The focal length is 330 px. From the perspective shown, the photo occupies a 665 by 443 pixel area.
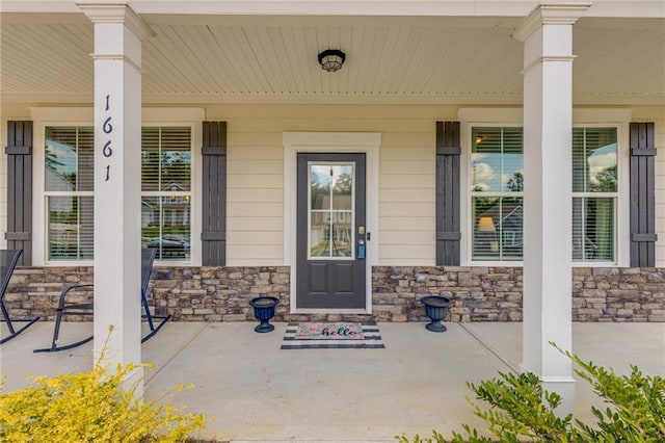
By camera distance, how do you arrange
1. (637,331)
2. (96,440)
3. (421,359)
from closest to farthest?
(96,440)
(421,359)
(637,331)

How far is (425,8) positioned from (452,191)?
223cm

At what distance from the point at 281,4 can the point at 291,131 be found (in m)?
1.83

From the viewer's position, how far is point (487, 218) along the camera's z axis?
392 centimetres

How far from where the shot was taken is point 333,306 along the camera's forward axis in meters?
3.84

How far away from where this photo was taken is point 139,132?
207cm

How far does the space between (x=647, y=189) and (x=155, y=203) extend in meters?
5.77

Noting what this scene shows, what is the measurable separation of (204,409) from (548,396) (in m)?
2.03

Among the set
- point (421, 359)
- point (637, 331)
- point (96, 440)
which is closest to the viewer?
point (96, 440)

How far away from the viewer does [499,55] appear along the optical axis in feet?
9.43

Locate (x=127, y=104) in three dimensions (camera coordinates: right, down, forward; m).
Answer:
(-1.22, -0.70, 1.94)

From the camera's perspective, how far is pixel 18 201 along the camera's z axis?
3707 mm

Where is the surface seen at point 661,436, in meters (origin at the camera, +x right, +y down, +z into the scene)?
(1.31, 0.85, 1.29)

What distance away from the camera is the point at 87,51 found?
110 inches

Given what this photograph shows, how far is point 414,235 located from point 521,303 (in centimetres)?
148

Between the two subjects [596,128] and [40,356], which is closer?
[40,356]

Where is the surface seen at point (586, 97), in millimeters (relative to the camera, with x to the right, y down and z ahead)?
(2947, -1440, 3775)

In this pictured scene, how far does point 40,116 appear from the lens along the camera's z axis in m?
3.75

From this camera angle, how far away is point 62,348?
296 cm

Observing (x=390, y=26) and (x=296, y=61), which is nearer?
(x=390, y=26)

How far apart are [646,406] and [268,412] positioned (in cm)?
192

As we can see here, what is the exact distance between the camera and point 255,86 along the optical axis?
3576 millimetres

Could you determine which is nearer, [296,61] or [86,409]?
[86,409]
